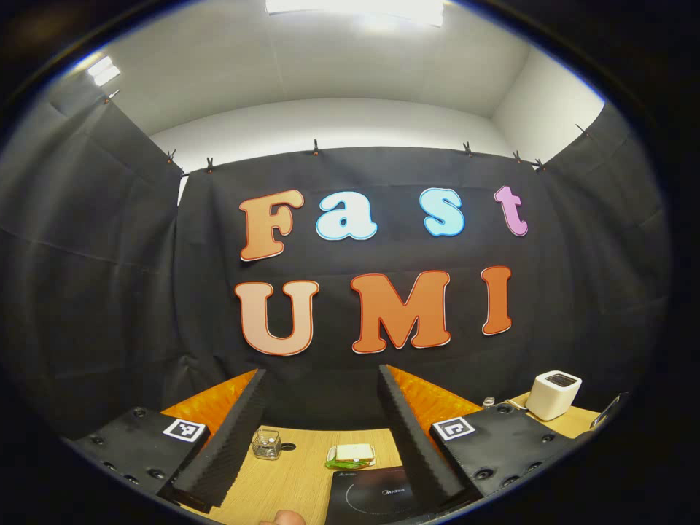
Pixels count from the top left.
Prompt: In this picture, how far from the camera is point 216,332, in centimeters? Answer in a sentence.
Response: The depth of point 216,332 is 77.4 cm.

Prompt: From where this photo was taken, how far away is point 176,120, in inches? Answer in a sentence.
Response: The camera is separated from point 176,120 by 62.7 in.

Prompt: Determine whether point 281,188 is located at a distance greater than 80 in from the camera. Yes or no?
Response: no

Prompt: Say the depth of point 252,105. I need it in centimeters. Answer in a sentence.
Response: The distance from the camera to point 252,105 is 177.0 cm.

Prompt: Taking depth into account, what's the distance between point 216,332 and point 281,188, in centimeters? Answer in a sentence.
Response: distance from point 216,332 to point 281,188 is roughly 75.3 cm

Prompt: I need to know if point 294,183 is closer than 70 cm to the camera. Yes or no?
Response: no

